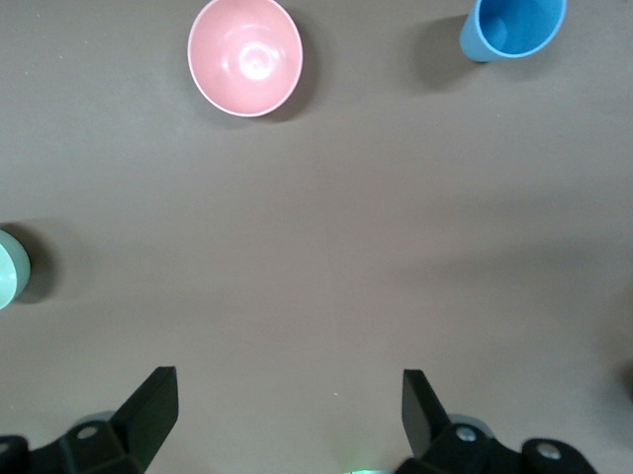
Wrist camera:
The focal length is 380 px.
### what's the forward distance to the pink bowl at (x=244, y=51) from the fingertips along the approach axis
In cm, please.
34.9 centimeters more.

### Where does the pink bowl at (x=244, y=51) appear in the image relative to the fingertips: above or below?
In the image, the pink bowl at (x=244, y=51) is above the fingertips.

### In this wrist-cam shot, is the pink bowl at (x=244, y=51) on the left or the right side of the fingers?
It's left for the pink bowl at (x=244, y=51).

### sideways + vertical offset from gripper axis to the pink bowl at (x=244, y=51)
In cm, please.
Go 7.9 centimeters to the left and 25.7 centimeters up.

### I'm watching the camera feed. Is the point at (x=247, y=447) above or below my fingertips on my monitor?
The point at (x=247, y=447) appears below the fingertips in the photo.

